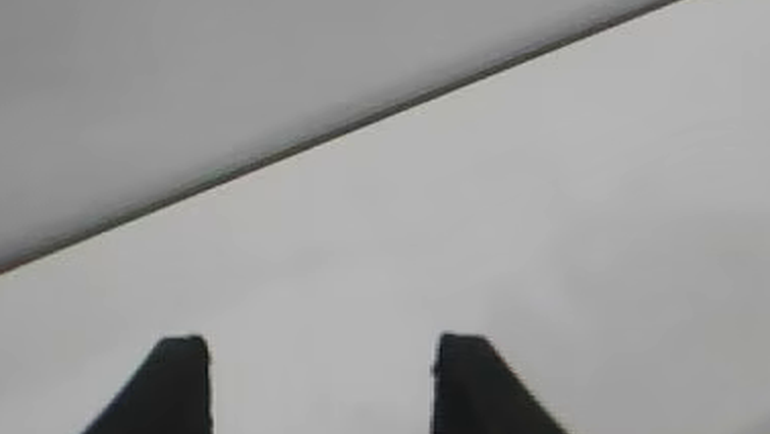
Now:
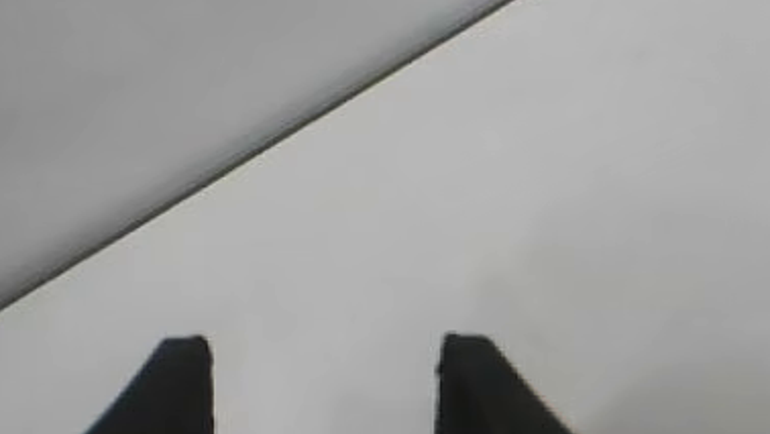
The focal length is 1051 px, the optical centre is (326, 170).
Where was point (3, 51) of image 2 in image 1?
out of view
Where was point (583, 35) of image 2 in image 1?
out of view
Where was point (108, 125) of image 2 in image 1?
[348, 26]
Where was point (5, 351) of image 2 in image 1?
[210, 229]
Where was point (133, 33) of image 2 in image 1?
out of view
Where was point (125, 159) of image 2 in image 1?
[351, 64]
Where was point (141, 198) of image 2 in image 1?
[353, 105]
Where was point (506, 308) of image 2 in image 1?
[707, 278]
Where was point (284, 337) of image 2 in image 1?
[481, 265]
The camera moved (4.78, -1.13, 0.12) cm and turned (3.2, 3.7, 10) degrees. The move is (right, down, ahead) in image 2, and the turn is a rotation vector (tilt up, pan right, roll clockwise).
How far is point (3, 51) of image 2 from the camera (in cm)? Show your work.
Same point in image 1: out of view, so can't triangulate
Estimated depth: about 28.4 cm
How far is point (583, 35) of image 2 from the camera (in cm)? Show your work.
Same point in image 1: out of view, so can't triangulate
Estimated depth: about 40.7 cm
